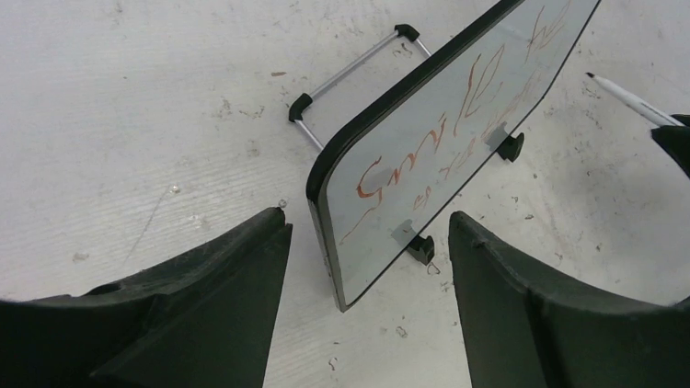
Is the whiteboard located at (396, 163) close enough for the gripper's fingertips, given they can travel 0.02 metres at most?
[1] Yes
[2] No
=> [2] No
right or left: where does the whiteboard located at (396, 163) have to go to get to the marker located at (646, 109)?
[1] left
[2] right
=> [2] right
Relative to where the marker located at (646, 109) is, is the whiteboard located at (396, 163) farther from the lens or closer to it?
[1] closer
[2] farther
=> [1] closer
